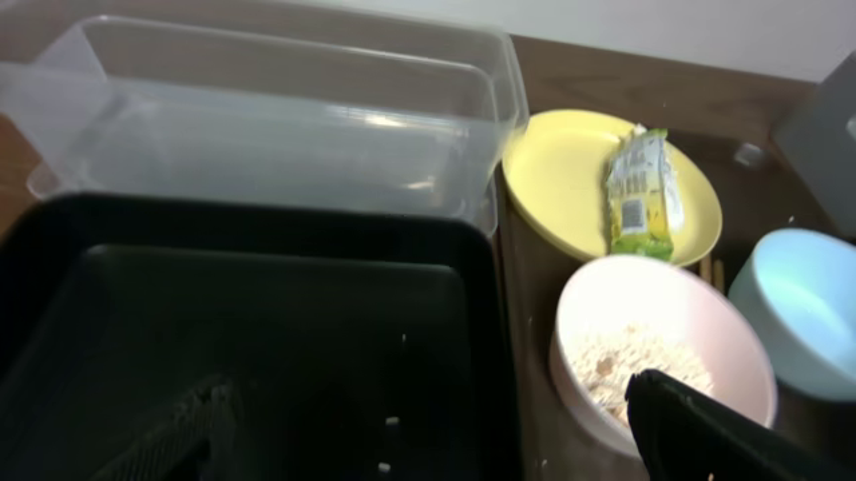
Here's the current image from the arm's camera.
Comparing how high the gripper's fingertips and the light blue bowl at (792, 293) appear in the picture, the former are lower.
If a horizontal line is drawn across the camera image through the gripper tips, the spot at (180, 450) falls below it.
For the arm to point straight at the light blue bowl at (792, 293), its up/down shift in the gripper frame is 108 millimeters down.
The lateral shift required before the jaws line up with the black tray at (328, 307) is 64 millimeters to the left.
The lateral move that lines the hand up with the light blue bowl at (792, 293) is 277 millimeters to the right.
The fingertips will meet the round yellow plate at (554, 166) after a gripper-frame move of 110 millimeters to the right, 38 millimeters down and 307 millimeters forward.
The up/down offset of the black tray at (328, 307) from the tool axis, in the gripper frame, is 86 millimeters down.
